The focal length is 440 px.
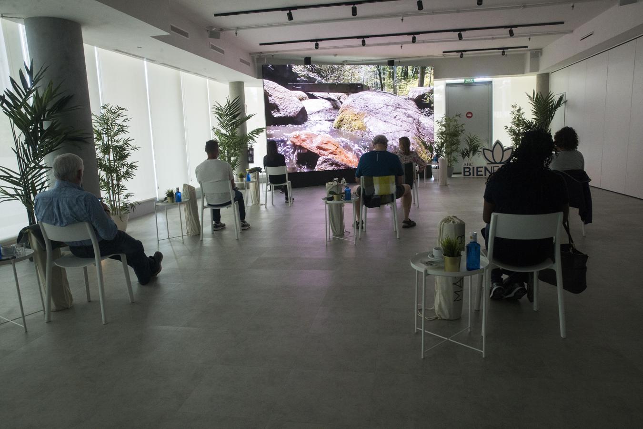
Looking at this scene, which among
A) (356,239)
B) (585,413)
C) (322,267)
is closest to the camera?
(585,413)

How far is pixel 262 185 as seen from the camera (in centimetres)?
1280

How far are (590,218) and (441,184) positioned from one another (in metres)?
6.04

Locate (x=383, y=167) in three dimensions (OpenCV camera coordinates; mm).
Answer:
(798, -603, 5711)

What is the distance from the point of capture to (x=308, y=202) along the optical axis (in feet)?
30.4

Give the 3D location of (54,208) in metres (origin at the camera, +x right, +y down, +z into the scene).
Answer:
(-1.95, -0.05, 3.24)

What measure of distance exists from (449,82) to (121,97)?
984 centimetres

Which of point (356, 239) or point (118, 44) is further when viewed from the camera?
point (118, 44)

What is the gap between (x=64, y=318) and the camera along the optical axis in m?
3.50

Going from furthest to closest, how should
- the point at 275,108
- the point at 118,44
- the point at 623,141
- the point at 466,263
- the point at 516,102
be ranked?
the point at 516,102 > the point at 275,108 > the point at 623,141 > the point at 118,44 > the point at 466,263

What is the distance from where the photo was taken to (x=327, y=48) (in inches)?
435

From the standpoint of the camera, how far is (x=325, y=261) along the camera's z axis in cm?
480

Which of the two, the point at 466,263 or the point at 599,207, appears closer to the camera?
the point at 466,263

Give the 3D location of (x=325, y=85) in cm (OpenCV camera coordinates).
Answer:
(10, -360, 1238)

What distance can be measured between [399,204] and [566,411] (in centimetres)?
635

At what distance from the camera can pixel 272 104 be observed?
38.5ft

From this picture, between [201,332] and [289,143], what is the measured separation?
9.29 metres

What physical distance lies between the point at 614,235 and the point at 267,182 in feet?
19.5

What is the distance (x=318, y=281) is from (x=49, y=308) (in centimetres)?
219

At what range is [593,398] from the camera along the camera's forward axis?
218cm

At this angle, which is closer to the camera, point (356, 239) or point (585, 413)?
point (585, 413)

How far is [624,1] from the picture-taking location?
280 inches

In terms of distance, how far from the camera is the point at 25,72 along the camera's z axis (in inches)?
228
